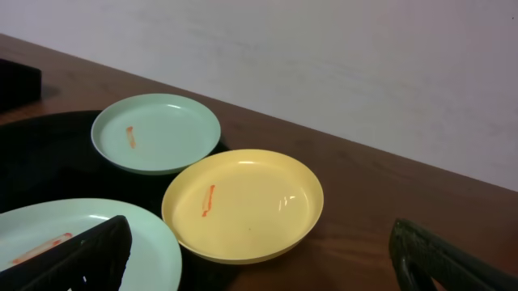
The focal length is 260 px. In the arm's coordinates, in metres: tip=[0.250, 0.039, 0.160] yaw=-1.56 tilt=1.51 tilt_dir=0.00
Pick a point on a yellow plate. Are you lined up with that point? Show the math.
Yellow plate: at (244, 201)
Where the gripper would land, going straight down: below the image
Gap right in the image ≈ 0.009 m
Gap up in the image ≈ 0.189 m
Image right, in the arm's axes = (cos(yaw), sin(yaw)) = (cos(-1.56), sin(-1.56)) = (0.011, -1.000)
Image up, in the arm's axes = (-sin(yaw), cos(yaw)) = (1.000, 0.011)
Move = gap right · image right + gap up · image up = 0.009 · (0.011, -1.000) + 0.189 · (1.000, 0.011) = (0.189, -0.007) m
Goal = tip + move = (0.250, 0.039) + (0.189, -0.007) = (0.439, 0.032) m
Distance to move = √(0.189² + (-0.007)²) = 0.189 m
Lined up (within 0.02 m)? 0.189 ≥ 0.02, so no
